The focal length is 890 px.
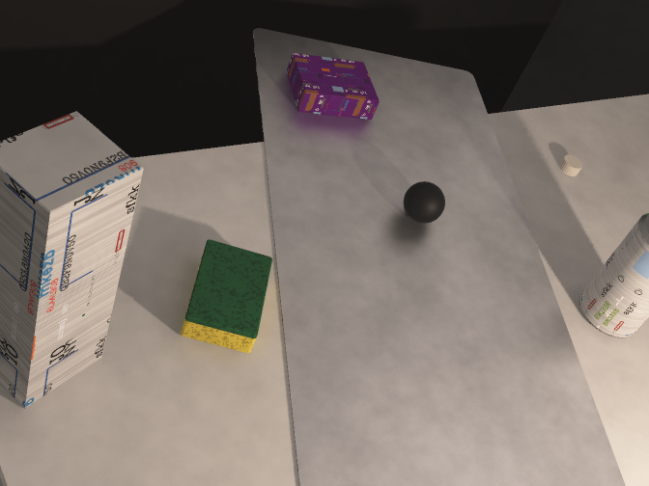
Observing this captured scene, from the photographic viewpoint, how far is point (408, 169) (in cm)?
96.7

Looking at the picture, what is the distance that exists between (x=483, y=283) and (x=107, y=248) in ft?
1.383

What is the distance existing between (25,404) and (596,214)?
2.197 ft

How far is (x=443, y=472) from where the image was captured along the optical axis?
708mm

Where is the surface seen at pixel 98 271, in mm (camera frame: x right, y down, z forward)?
(-149, 19, 593)

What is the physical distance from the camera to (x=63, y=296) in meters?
0.577

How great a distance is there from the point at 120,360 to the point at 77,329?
0.077 metres

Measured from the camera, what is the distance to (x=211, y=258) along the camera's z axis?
0.756m

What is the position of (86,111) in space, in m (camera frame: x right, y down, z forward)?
(-0.318, -0.177, 1.200)

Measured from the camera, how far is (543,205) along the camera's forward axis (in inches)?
39.39

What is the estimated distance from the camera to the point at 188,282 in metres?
0.767

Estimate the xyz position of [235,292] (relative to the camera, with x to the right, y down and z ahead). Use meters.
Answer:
(-0.074, 0.041, 0.738)

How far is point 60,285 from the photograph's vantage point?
0.565 m

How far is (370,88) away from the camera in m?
1.001

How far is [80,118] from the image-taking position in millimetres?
563

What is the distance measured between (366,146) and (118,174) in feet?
1.542
